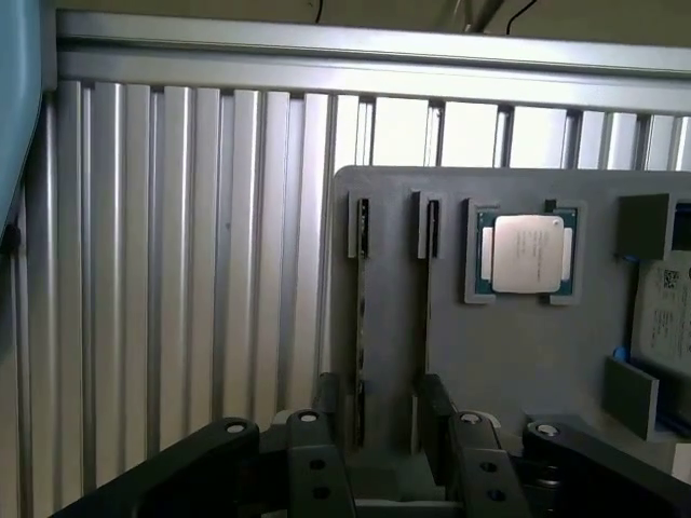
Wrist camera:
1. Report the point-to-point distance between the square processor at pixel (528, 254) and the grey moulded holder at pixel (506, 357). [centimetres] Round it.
around 6cm
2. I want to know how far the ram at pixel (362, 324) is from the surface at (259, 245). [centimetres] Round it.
around 8cm
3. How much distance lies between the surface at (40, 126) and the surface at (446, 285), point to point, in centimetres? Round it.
around 25cm
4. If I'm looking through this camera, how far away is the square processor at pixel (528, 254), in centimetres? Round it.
around 23cm
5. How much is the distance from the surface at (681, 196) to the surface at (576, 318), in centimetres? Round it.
around 8cm
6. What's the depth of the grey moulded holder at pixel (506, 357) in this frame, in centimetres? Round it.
around 25cm
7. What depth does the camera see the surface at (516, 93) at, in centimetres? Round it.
around 24cm
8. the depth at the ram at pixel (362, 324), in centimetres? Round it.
around 24cm
